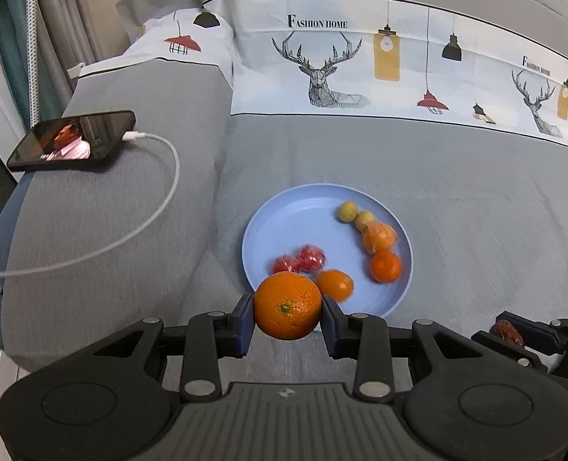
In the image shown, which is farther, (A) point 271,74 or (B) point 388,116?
(A) point 271,74

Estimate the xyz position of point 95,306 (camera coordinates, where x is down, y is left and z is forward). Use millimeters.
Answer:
(55, 136, 178)

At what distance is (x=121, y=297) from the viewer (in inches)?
7.56

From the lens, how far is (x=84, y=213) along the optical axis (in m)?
0.210

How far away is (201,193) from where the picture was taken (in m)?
0.296

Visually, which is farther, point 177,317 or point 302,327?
point 177,317

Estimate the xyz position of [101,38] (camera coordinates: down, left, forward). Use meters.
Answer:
(-0.627, 0.602, 0.680)

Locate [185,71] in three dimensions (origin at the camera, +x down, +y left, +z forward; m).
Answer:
(-0.231, 0.144, 0.371)

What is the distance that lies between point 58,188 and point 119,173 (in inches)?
2.53

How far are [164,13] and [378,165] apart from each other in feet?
1.996

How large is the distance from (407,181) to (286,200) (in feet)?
0.656

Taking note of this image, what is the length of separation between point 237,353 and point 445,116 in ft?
2.107

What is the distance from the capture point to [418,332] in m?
0.086

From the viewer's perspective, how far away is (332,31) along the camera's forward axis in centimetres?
52.5

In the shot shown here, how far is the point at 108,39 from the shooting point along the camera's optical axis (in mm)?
690

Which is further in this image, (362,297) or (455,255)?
(455,255)

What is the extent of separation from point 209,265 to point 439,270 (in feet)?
0.935

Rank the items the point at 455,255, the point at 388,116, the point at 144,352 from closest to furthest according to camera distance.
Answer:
the point at 144,352
the point at 455,255
the point at 388,116

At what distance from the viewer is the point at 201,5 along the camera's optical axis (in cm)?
50.0

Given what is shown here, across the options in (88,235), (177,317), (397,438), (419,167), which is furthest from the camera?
(419,167)

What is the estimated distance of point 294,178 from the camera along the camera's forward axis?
43.6 cm

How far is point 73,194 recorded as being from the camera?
0.705ft

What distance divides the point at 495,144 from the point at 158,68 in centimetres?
64.6
